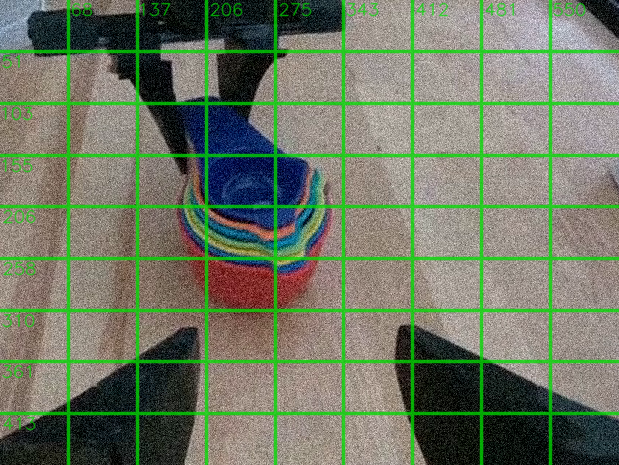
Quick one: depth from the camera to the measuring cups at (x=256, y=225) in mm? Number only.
238
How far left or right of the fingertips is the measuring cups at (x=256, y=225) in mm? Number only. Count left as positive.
8
